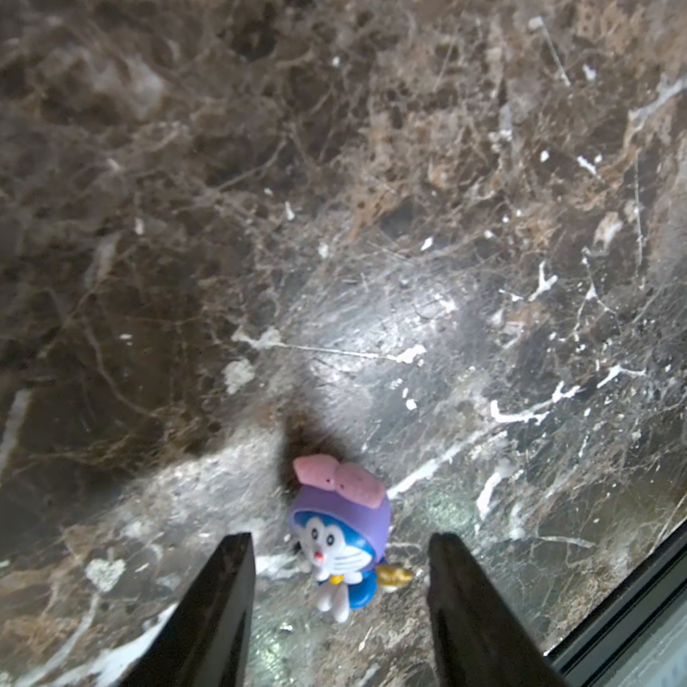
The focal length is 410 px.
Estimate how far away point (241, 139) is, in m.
0.101
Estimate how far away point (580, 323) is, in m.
0.164
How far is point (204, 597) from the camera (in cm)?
7.3
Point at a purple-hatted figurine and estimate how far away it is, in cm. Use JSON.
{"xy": [341, 510], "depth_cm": 11.4}
